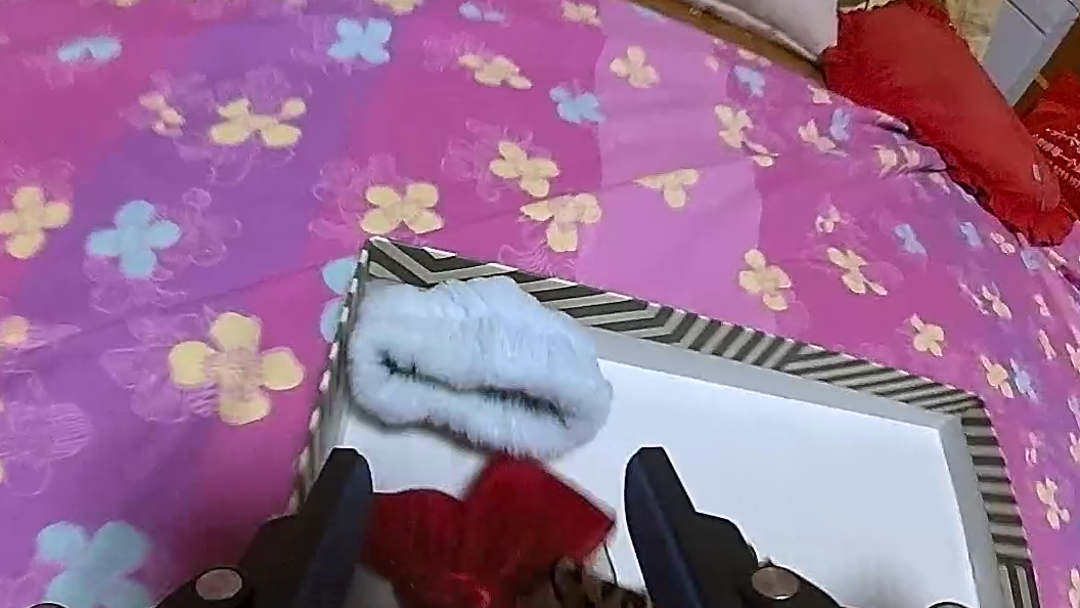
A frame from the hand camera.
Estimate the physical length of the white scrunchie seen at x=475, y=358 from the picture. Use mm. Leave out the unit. 85
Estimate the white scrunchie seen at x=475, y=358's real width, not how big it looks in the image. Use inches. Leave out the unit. 2.1
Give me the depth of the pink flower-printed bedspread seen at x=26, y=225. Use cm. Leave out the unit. 20.5
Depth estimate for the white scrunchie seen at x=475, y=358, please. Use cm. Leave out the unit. 18.2
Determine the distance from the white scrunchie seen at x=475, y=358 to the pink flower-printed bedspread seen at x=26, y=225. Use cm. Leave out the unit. 19.7
